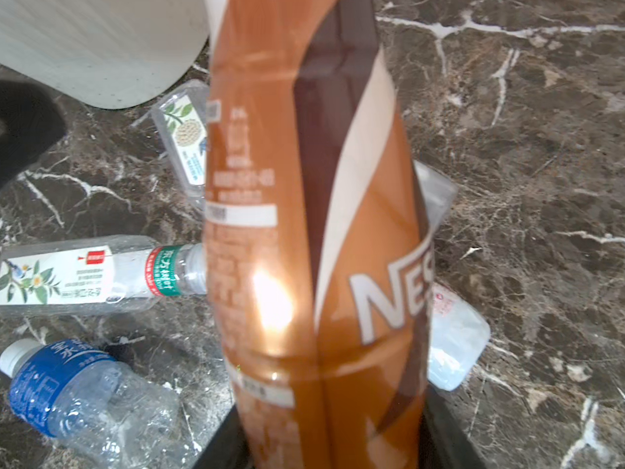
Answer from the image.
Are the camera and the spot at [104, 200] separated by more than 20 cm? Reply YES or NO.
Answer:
YES.
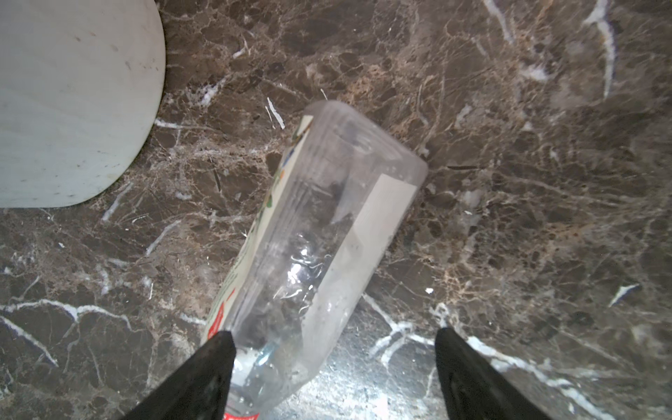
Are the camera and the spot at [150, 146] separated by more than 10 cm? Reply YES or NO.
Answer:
YES.
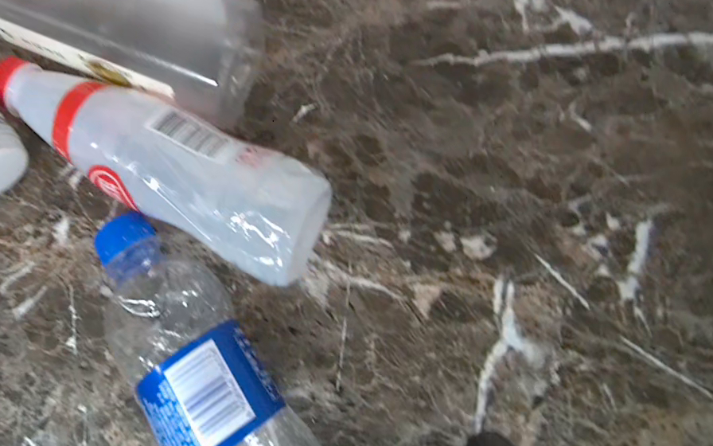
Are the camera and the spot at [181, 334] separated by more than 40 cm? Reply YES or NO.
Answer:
NO.
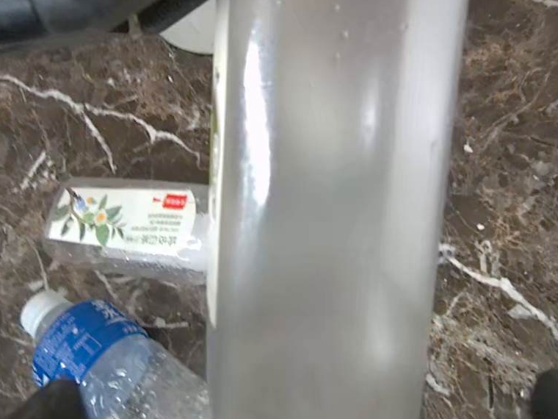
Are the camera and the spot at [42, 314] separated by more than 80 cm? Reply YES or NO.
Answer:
NO.
